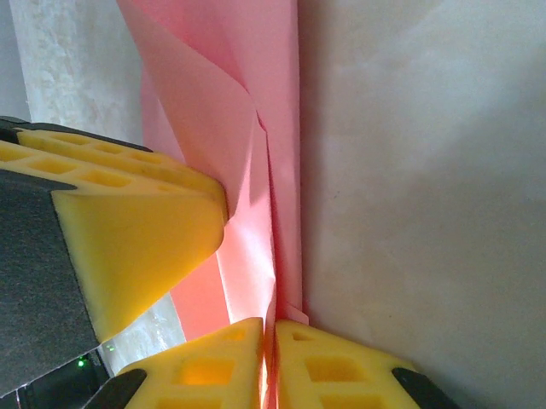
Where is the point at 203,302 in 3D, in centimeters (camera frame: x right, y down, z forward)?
(-2.8, 3.8, 13.5)

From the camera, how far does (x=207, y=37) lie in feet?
0.320

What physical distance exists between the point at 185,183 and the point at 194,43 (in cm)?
4.4

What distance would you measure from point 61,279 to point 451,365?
0.076 meters

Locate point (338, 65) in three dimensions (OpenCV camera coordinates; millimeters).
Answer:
(13, -29, 68)

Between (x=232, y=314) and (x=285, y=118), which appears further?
(x=232, y=314)

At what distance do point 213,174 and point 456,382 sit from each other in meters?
0.082

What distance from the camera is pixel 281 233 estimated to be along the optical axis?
0.088 meters

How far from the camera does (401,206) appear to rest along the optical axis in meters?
0.063

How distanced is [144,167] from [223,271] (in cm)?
4.3

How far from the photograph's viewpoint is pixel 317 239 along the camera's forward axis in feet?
0.266

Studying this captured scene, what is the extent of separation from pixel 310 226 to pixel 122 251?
0.043 meters

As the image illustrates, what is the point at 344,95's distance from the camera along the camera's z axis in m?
0.068

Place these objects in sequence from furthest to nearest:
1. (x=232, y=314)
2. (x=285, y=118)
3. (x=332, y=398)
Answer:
(x=232, y=314) → (x=285, y=118) → (x=332, y=398)

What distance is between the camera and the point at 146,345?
221 mm

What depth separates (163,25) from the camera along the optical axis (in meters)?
0.113

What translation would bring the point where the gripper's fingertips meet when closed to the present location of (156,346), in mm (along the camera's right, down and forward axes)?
(-72, 49, 111)

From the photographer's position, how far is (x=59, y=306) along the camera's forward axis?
0.068 m

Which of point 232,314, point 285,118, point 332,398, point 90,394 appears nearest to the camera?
point 332,398

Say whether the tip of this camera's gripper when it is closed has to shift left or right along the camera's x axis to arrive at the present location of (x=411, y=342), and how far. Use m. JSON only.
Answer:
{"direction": "right", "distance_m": 0.027}

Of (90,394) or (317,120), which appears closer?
(317,120)

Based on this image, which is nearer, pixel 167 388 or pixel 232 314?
pixel 167 388

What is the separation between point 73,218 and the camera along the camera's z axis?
0.209ft

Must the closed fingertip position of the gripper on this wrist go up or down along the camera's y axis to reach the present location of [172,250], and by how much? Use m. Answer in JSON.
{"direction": "up", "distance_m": 0.025}

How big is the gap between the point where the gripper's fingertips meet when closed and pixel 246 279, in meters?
0.019

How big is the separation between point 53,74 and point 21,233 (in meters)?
0.308

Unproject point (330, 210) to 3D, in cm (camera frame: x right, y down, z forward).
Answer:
(1.3, 0.0, 7.6)
